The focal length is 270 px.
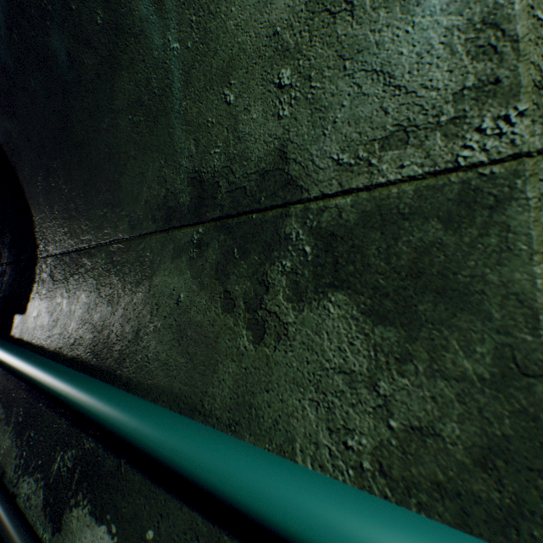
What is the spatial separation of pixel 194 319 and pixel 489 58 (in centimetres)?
90

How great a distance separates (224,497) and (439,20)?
100 centimetres

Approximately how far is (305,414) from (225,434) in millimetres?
175

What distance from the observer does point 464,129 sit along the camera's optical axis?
0.51 m

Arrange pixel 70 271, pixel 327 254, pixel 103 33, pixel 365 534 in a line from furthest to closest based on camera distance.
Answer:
pixel 70 271 → pixel 103 33 → pixel 327 254 → pixel 365 534

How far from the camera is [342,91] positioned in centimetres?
65

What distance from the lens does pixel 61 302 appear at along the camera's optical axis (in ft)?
4.89

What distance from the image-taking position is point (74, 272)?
148 cm

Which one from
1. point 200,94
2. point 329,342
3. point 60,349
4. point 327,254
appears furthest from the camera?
point 60,349

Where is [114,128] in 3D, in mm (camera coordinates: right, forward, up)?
(-725, 1258, 662)

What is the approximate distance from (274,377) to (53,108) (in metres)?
1.94

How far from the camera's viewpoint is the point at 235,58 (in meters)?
0.83

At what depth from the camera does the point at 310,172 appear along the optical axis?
2.27 ft

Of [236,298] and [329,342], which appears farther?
[236,298]

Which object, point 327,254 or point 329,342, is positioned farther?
point 327,254

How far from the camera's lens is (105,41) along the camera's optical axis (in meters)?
1.17

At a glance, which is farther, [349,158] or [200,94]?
[200,94]

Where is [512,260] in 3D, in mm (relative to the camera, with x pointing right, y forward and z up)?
(393, 442, 19)

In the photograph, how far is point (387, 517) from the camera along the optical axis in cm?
38

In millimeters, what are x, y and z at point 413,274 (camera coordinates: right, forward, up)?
(273, 521, -6)

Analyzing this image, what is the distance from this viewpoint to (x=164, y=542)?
0.67 metres

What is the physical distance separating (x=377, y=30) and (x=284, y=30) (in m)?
0.26

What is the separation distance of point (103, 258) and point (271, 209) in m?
0.98
